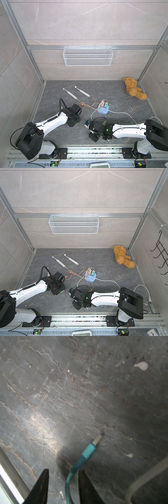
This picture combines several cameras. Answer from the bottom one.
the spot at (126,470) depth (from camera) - 11.4 cm
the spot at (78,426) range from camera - 11.2 cm
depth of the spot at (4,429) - 11.0 cm
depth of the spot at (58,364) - 11.2 cm
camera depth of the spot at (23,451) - 11.1 cm
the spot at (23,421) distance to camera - 11.1 cm
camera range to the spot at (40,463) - 11.1 cm
